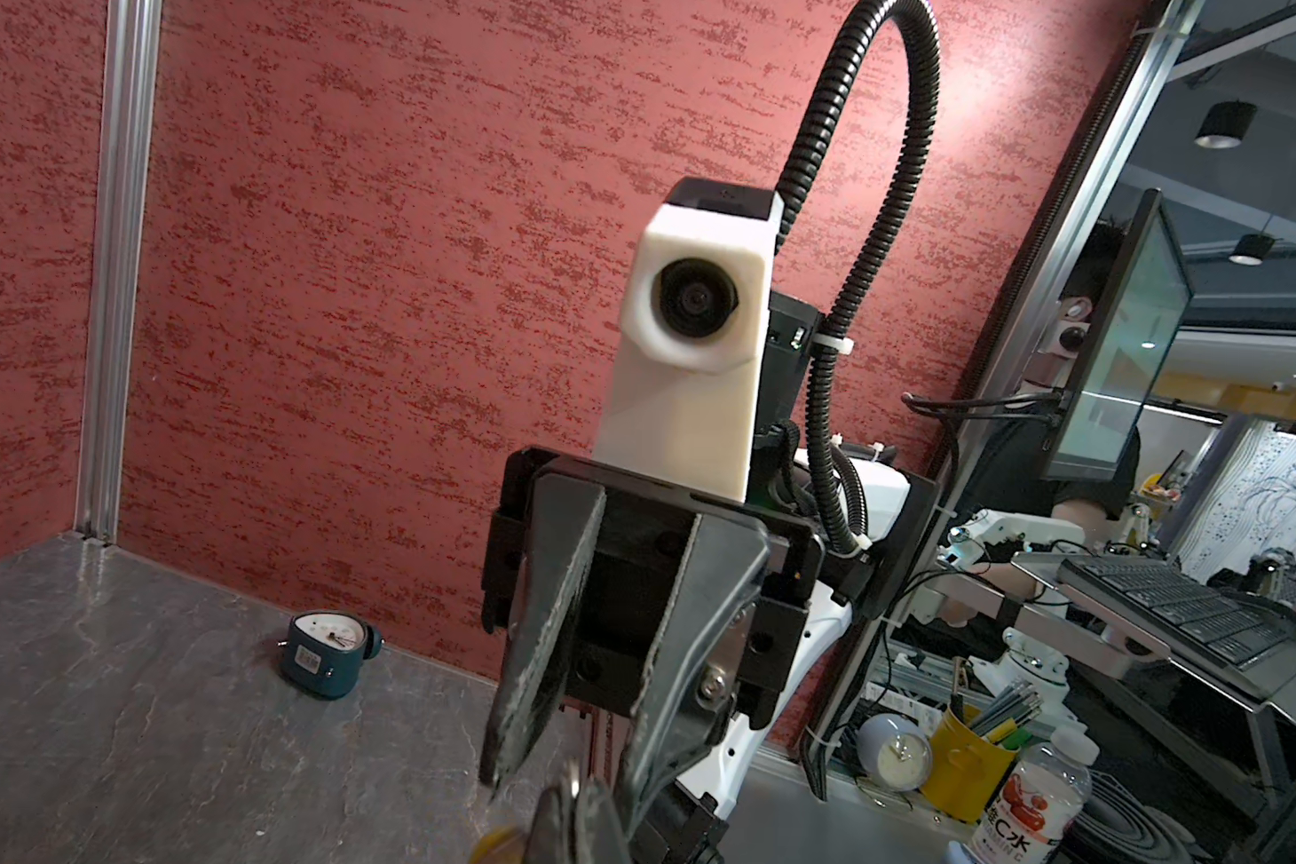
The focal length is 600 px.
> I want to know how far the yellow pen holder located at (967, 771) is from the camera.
Roughly 79.8 cm.
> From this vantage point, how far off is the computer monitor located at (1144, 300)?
Approximately 55.1 cm.
